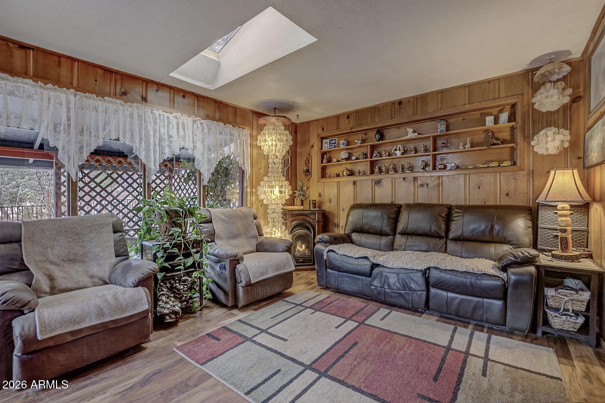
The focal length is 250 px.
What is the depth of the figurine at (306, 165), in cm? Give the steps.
Edges: (308, 154), (307, 174)
Actual size ≈ 34.4 cm
Apparent size = sqrt((308 - 307)^2 + (174 - 154)^2) = 20 px
Distance from the camera = focal length * actual size / apparent size = 250 * 34.4 / 20 = 430.0 cm
